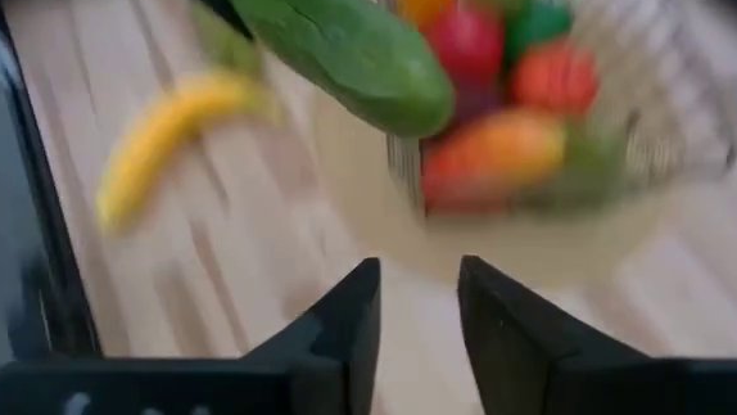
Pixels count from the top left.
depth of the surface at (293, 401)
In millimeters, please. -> Approximately 38 millimeters.
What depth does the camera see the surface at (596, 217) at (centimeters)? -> Maybe 37.4 centimeters.
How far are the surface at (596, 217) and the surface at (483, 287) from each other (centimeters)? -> Around 34.4 centimeters.
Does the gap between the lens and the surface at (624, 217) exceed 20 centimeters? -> yes
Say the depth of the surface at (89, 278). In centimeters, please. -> It's 38.5 centimeters away.
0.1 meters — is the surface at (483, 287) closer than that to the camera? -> yes
